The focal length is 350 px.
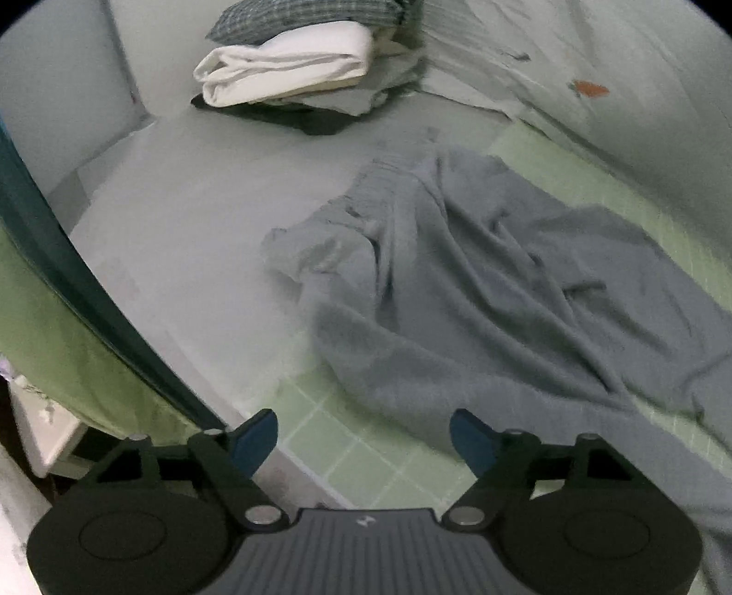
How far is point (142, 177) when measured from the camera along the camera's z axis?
417 mm

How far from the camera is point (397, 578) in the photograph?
4.0 centimetres

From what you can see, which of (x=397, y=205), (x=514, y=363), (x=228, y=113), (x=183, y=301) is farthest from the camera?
(x=228, y=113)

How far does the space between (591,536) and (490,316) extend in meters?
0.245

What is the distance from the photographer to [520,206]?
0.363 metres

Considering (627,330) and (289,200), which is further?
(289,200)

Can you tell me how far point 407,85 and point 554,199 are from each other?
0.367 metres

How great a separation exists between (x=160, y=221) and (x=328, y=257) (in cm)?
23.4

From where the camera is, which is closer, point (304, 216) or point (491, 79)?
point (304, 216)

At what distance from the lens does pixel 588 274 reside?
296 mm

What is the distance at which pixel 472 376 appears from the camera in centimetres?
24.8

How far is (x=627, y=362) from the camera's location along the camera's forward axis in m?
0.263

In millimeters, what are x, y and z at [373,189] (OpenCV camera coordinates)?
(8, -118, 363)

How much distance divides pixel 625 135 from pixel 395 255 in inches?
18.66

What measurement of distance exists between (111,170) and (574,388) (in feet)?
2.324

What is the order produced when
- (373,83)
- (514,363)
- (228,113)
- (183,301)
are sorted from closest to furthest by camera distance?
1. (514,363)
2. (183,301)
3. (373,83)
4. (228,113)

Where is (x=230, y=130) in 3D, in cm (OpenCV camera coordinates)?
(-21.3, -26.9, 47.1)

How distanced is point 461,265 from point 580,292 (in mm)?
131

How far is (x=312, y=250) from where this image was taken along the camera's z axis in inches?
11.35

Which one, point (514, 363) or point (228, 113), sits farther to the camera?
point (228, 113)

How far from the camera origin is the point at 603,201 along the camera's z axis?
0.411 metres

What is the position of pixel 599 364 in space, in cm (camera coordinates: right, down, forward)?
(21.2, 5.6, 25.5)

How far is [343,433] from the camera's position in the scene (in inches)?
9.24
